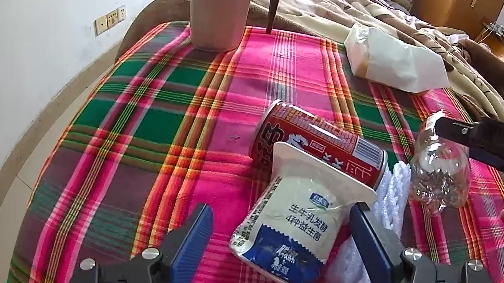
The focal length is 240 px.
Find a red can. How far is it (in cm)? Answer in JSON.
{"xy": [318, 141], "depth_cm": 14.0}
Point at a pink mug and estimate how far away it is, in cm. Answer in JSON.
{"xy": [217, 3], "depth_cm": 22.9}
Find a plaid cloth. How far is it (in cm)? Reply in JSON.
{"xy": [130, 110], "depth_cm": 18.2}
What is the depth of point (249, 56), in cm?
28.0
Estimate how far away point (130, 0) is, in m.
0.950
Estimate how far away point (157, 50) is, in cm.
25.2
